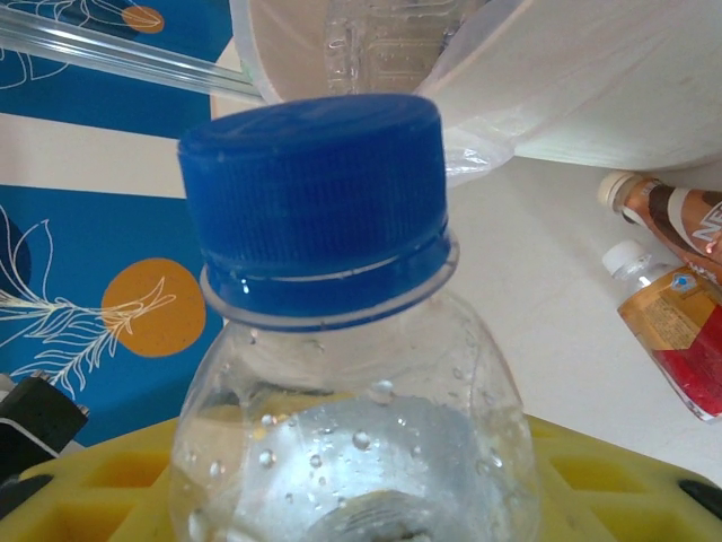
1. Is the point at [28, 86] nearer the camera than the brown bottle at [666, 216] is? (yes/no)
No.
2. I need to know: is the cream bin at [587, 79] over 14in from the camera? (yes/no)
No.
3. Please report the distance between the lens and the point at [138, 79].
29.8in.
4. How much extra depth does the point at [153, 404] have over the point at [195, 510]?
25.1in.
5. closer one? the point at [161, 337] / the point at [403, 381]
The point at [403, 381].
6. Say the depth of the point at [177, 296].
29.4in.
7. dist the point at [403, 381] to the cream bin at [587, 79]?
5.5in.
